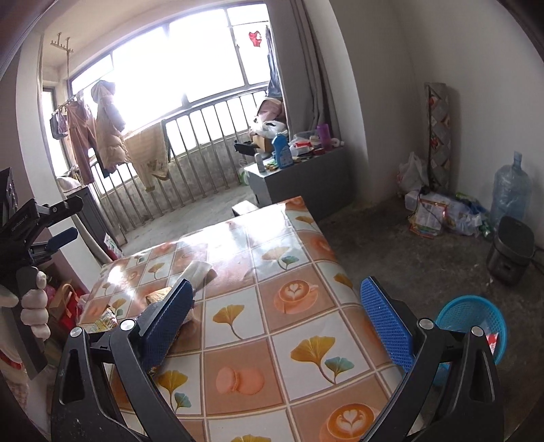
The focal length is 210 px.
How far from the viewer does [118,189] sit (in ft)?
6.427

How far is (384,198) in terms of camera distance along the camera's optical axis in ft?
4.265

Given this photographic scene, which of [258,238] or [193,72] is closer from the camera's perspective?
[258,238]

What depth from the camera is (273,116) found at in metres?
1.499

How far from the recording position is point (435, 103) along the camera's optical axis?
0.829m

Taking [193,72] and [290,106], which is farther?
[193,72]

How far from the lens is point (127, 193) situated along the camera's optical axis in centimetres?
202.3

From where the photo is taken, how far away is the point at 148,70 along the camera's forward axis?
5.276ft

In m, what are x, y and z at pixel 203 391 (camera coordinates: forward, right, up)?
(0.179, -0.091, -0.205)

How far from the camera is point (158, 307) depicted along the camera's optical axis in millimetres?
82

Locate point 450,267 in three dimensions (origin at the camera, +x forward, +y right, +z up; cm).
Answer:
(69.5, 78.5, -20.4)

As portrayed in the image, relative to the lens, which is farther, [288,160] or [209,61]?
[209,61]

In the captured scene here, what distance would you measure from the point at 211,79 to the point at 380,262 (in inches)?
98.86

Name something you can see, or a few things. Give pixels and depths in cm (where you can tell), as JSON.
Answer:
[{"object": "tissue", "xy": [197, 270], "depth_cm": 39.2}, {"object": "black rice cooker", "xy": [512, 253]}, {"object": "blue basket", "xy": [465, 311]}]

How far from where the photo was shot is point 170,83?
1794 mm

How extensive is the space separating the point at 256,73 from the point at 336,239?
224.0 cm

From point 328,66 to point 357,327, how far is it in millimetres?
1432

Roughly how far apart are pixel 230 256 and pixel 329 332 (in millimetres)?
255
